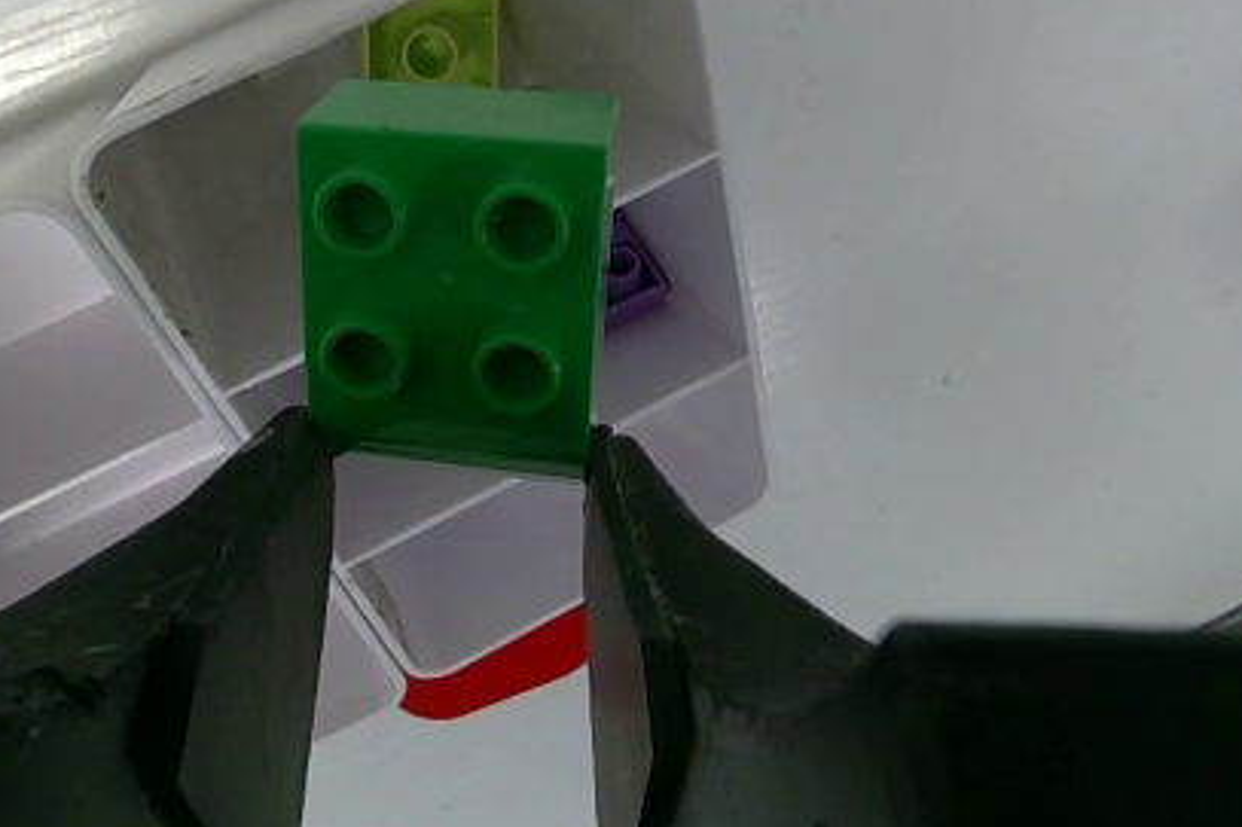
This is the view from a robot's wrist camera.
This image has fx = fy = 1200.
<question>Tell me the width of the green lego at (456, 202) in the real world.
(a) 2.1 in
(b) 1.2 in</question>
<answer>(b)</answer>
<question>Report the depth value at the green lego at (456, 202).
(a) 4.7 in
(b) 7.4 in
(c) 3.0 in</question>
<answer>(a)</answer>
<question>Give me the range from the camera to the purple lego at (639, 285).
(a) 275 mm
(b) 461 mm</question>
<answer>(a)</answer>
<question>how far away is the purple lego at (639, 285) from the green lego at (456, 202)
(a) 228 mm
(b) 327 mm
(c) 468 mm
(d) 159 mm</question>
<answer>(d)</answer>
